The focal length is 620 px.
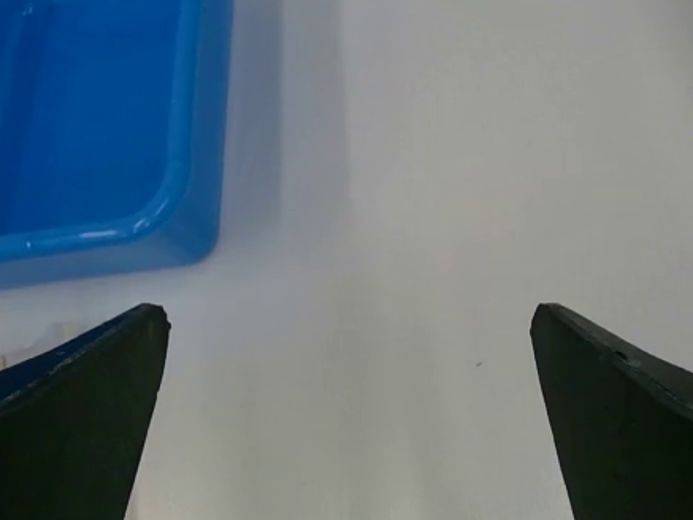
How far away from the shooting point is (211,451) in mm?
444

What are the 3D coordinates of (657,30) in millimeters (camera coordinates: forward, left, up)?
(492, -256, 188)

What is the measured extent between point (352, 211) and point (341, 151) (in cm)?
5.8

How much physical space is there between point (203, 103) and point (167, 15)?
215mm

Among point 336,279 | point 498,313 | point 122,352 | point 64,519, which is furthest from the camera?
point 336,279

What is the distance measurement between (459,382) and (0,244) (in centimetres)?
31.0

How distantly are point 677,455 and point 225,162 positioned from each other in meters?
0.489

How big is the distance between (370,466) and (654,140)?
31.7cm

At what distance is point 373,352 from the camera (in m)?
0.445

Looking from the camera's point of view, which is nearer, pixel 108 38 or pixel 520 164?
pixel 520 164

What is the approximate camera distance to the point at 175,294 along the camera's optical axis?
1.636 feet

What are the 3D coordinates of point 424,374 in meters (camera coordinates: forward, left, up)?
(0.431, -0.054, -0.079)

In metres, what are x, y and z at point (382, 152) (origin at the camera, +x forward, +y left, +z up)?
(0.506, -0.030, 0.088)

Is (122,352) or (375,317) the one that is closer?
(122,352)

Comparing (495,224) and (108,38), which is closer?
(495,224)

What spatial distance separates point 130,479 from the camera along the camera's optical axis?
0.430ft

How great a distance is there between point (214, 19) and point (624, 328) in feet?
1.295

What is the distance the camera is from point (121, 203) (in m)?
0.541

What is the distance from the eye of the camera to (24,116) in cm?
60.7

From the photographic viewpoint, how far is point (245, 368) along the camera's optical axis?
18.18 inches

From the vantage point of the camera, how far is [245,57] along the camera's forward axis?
57.8 cm

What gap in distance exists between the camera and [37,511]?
0.092 metres

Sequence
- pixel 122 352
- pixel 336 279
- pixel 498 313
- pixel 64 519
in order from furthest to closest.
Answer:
pixel 336 279 → pixel 498 313 → pixel 122 352 → pixel 64 519
